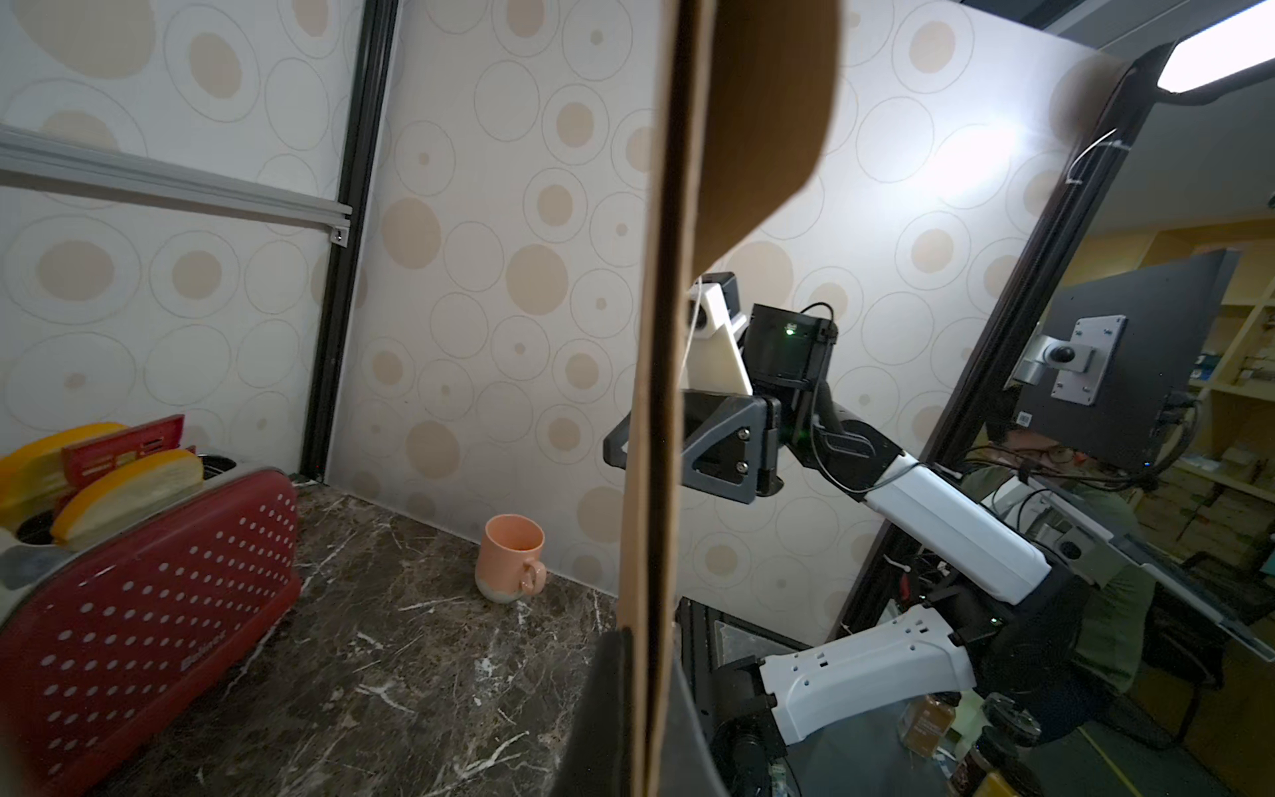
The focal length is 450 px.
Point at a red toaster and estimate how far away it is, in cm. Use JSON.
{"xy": [137, 566], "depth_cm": 34.1}
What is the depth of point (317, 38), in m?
0.607
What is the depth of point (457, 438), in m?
0.810
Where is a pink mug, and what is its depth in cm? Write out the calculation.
Pixel: (509, 559)
Edge pixels: (477, 558), (540, 558)
Apparent size = 540 - 477 = 63 px
True size ≈ 9.5 cm
Distance = focal length × true size / apparent size = 450 × 9.5 / 63 = 67.9 cm
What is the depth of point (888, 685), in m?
0.457
